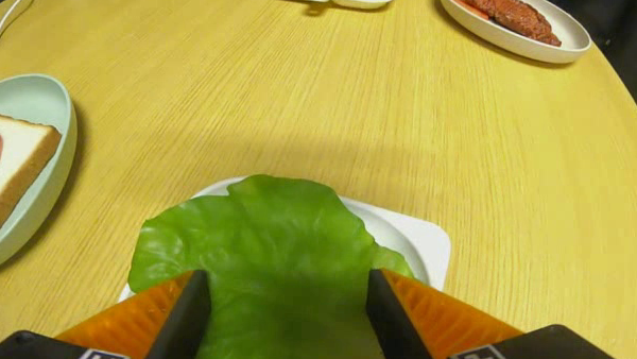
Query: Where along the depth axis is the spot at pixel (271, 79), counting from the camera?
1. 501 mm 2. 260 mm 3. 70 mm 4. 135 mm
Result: 2. 260 mm
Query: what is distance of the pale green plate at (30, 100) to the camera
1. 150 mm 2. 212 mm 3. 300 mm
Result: 2. 212 mm
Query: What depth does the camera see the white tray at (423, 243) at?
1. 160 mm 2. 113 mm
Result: 1. 160 mm
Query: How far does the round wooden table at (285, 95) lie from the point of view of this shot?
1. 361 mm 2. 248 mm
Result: 2. 248 mm
